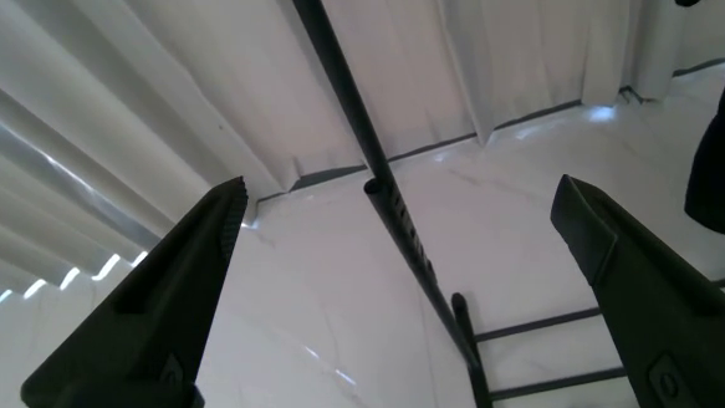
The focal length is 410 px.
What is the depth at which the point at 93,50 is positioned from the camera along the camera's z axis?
1.085m

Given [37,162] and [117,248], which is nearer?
[37,162]

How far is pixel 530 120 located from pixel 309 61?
808 mm

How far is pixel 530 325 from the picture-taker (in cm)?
103.7

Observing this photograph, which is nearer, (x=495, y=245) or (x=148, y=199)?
(x=495, y=245)

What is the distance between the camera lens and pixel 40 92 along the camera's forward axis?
1103 millimetres

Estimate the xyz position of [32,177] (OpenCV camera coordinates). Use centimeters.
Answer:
(-106.2, -8.6, 131.0)

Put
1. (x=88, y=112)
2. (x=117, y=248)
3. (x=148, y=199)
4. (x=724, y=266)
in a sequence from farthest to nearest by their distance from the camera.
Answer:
(x=117, y=248) → (x=148, y=199) → (x=88, y=112) → (x=724, y=266)

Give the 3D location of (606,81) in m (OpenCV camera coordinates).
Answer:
(0.787, -0.395, 1.283)

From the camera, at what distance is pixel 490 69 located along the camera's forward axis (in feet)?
4.357

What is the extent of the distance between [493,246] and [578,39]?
0.711 meters

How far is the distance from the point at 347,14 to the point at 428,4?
0.231 meters

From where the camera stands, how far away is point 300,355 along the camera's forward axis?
1224mm

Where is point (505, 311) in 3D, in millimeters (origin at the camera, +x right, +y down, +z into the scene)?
(389, 292, 1093)

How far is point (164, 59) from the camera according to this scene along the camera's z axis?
46.73 inches

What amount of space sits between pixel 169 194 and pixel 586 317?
1.380m

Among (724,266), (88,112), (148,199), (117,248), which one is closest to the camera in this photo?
(724,266)

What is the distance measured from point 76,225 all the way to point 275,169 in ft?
2.512

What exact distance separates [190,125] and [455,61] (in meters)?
0.898

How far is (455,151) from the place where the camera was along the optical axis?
4.883 ft

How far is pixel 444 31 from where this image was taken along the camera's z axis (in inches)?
46.34

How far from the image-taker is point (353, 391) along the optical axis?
1.106m
